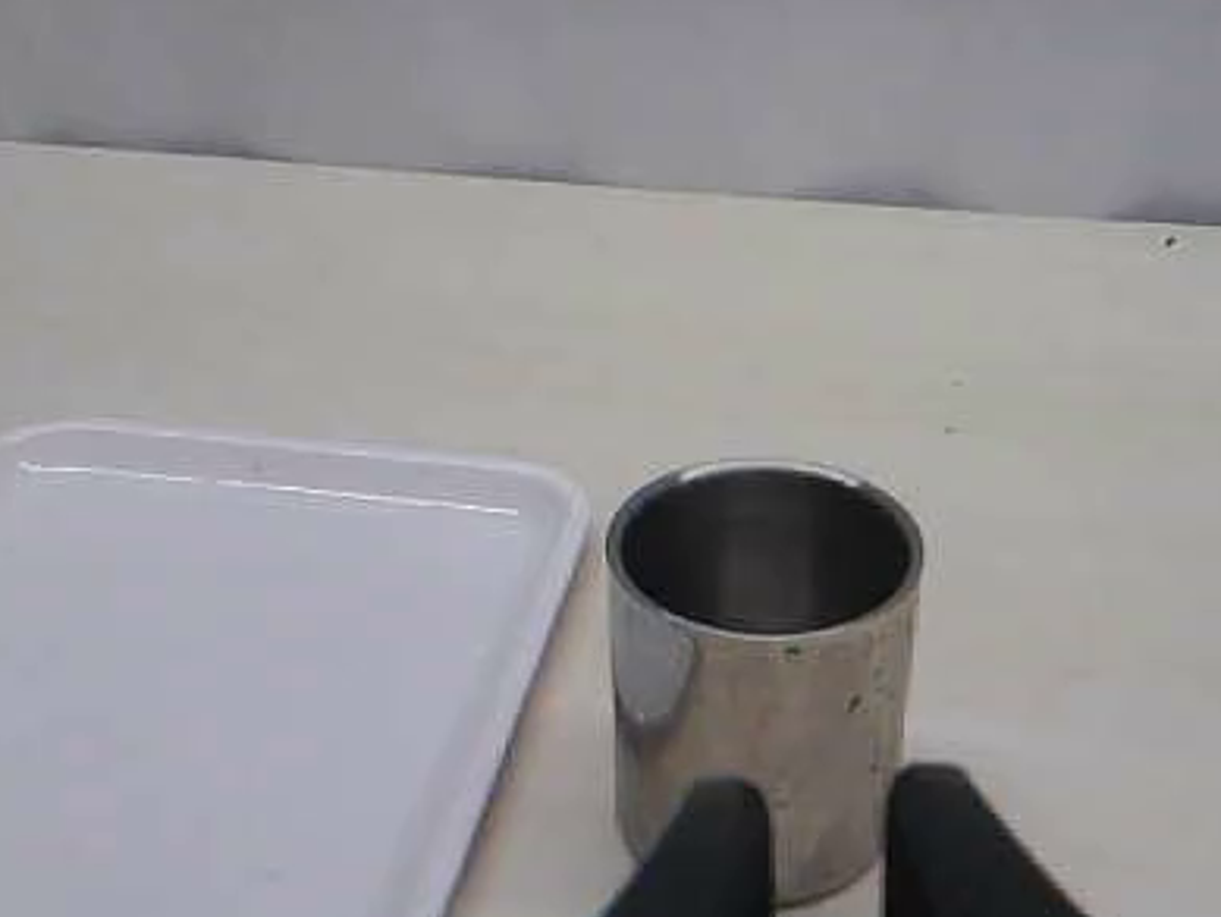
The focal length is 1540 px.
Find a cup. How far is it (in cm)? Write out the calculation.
Location: (764, 657)
Edge pixels: (613, 684), (908, 684)
Size in pixels = 908 - 613 = 295 px
Physical size ≈ 6.5 cm
Distance from the camera = focal length * physical size / size in pixels = 1540 * 6.5 / 295 = 33.9 cm
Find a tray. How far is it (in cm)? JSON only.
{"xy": [111, 777], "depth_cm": 37.5}
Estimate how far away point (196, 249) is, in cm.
60.9
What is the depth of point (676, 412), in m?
0.53
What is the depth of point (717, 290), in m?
0.61
